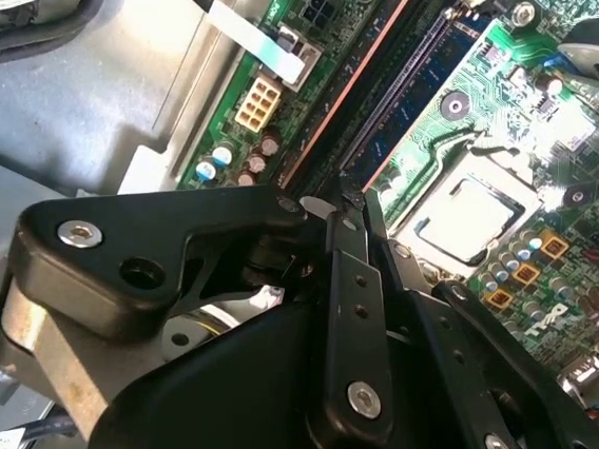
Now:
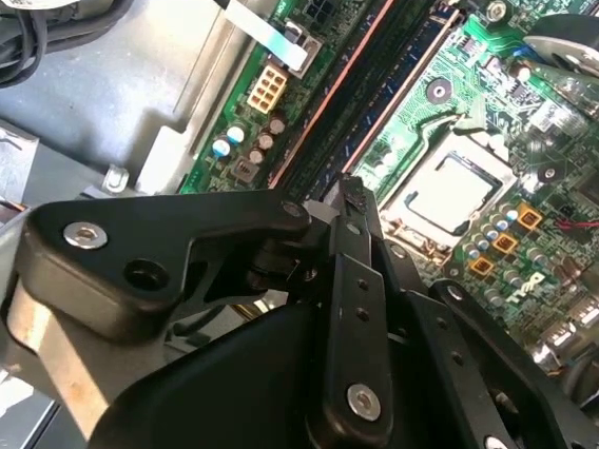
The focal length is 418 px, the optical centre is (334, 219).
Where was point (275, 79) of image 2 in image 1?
[267, 93]
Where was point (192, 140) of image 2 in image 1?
[174, 160]
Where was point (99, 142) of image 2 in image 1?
[69, 162]
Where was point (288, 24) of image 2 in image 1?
[282, 30]
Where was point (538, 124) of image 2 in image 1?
[566, 143]
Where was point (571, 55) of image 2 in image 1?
out of view
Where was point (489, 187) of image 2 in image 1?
[510, 212]
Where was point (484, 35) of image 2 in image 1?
[508, 42]
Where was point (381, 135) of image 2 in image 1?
[388, 155]
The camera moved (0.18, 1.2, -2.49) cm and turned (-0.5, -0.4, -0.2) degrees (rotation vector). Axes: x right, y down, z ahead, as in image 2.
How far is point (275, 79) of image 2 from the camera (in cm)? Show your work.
Same point in image 1: (267, 93)
Lens distortion: small
Without the rotation = (267, 93) rotated by (0.5, 0.4, 0.2) degrees = (270, 89)
Disparity in y = 89 - 79 = 10 px
Pixels from centre = 89 - 219 = -130 px
Depth = (focal length * move down - pixels from centre * move ahead) / disparity = (418 * 1.2 - (-130) * (-2.49)) / 10 = (501.6 - 323.7) / 10 = 177.9 / 10 = 17.8 cm
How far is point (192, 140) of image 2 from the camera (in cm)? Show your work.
Same point in image 1: (174, 160)
Lens distortion: small
Without the rotation = (174, 160) rotated by (0.5, 0.4, 0.2) degrees = (177, 156)
Disparity in y = 156 - 140 = 16 px
Pixels from centre = 156 - 219 = -63 px
Depth = (focal length * move down - pixels from centre * move ahead) / disparity = (418 * 1.2 - (-63) * (-2.49)) / 16 = (501.6 - 156.87) / 16 = 344.73 / 16 = 21.5 cm
